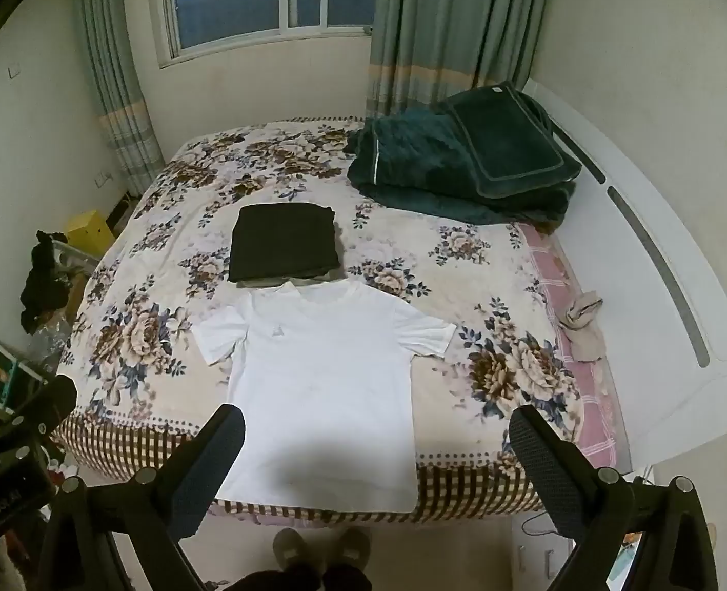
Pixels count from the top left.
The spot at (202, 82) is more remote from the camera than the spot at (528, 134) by 1.7 feet.
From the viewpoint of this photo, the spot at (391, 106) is 5.3 feet away.
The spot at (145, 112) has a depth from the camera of 5.0 feet.
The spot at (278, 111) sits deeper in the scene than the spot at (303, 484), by 3.7 feet.
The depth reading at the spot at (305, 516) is 2.0 feet.
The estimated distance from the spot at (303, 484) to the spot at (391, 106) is 6.1 feet.
